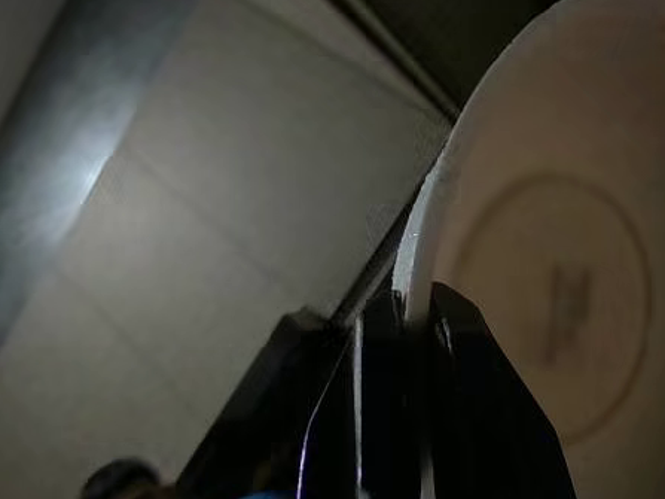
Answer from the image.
Input: Estimate the distance from the camera to point 563,391.
Output: The depth is 15.6 centimeters.
Input: Estimate the distance that separates point 519,210 and the white plate at 634,303.
Output: Around 4.8 centimeters.
Input: How far apart are point 572,234 and point 613,164 in real space, point to point?
Output: Roughly 2.1 centimeters.
Input: Give the depth of point 613,164 relative to the camera.
Output: Point 613,164 sits about 15.1 centimeters away.
Input: Say the depth of the white plate at 634,303.
Output: About 16.2 centimeters from the camera.
